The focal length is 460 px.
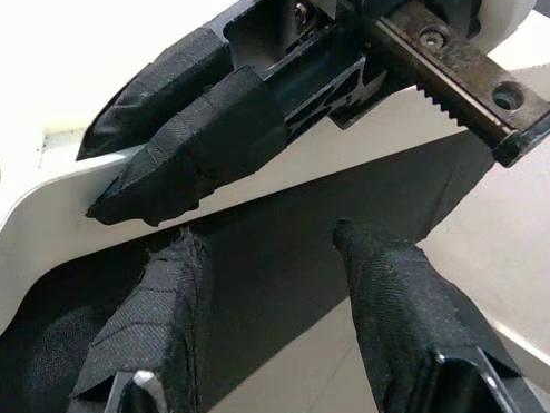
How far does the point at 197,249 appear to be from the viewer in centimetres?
9.2

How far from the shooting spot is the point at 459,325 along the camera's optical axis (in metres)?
0.067

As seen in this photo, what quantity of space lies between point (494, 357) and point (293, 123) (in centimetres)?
6.8

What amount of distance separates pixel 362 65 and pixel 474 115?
0.030 metres

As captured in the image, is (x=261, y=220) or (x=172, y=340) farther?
(x=261, y=220)

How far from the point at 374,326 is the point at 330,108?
0.199 feet

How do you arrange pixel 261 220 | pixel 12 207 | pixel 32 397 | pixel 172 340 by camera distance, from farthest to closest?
pixel 261 220, pixel 32 397, pixel 12 207, pixel 172 340

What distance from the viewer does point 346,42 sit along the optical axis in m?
0.116

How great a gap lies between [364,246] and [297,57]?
0.050 meters

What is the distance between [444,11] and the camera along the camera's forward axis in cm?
11.7

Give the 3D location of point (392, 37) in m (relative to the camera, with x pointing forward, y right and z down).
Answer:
(0.108, 0.028, -0.040)

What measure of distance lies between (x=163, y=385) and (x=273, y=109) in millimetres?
65

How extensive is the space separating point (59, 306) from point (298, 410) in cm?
77.9

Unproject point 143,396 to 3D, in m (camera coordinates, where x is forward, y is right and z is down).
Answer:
(0.062, -0.018, 0.026)

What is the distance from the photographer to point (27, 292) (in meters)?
0.133

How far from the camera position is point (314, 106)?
11.4 cm

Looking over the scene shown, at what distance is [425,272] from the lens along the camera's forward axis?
77 mm

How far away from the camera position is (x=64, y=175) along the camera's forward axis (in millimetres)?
104

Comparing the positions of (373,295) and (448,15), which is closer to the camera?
(373,295)

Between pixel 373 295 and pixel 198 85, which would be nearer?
pixel 373 295

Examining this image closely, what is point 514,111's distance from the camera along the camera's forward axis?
0.333 ft

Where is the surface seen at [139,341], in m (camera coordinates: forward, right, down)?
(0.067, -0.020, 0.020)

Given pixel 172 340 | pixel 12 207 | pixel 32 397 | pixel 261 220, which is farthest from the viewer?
pixel 261 220
